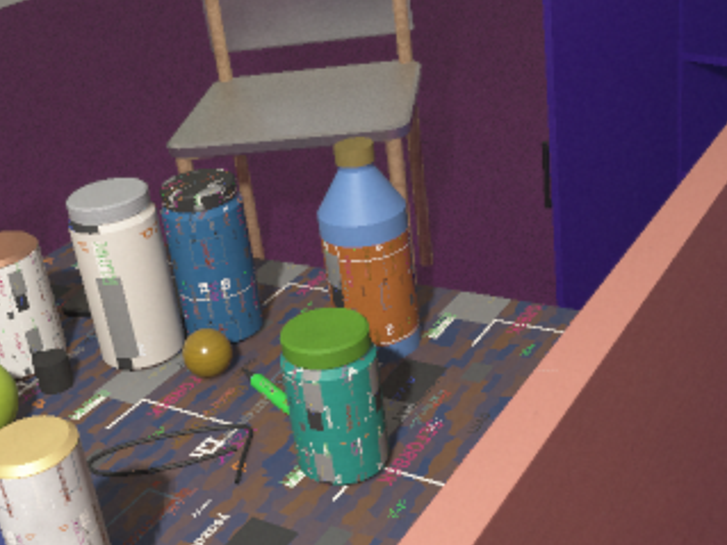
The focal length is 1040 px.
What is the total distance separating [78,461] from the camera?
0.537 meters

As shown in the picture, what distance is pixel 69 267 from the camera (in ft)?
3.473

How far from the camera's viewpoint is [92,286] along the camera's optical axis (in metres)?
0.819

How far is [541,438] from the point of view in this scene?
13.90 inches

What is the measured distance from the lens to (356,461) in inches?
26.62

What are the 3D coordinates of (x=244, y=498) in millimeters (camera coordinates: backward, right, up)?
(-689, -79, -150)

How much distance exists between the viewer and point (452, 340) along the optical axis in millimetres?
840

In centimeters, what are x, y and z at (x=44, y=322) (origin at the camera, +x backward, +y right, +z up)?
(-85.6, -26.8, -4.2)

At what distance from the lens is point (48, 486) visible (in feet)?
1.713

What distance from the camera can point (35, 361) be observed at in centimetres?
83.3

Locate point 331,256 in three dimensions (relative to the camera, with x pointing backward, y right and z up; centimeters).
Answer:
(-79.4, -2.5, 1.2)

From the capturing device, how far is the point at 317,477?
685mm
